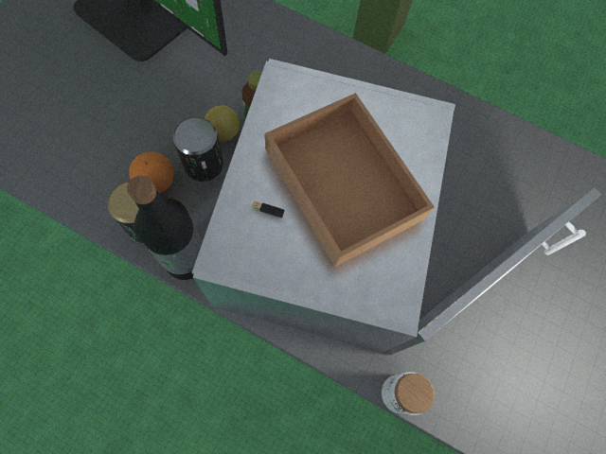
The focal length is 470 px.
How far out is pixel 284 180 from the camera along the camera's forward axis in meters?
0.67

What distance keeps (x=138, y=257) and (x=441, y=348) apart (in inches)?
21.65

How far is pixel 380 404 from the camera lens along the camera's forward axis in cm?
76.8

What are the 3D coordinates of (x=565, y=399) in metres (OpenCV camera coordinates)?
(0.439, 0.289, 0.787)

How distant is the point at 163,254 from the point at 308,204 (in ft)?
0.75

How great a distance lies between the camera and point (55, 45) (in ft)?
3.20

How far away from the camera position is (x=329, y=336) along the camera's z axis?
2.557 feet

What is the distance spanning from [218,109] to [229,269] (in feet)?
1.23

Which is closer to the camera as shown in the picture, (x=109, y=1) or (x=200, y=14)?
(x=200, y=14)

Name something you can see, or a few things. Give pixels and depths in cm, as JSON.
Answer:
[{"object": "bottle", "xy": [165, 228], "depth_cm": 62.5}, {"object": "jar", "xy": [408, 393], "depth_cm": 68.3}, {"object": "ball", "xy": [223, 122], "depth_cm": 86.4}, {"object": "plug", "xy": [269, 209], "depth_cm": 64.3}]

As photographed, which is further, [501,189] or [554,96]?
[554,96]

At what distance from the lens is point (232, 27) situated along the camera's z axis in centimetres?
101.8

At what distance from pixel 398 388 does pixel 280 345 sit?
209mm

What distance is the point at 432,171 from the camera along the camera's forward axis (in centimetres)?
68.8

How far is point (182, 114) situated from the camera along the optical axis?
0.94 meters

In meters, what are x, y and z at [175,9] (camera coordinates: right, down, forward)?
(-0.235, -0.400, 0.866)

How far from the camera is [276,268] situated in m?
0.62

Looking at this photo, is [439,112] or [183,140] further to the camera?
[183,140]
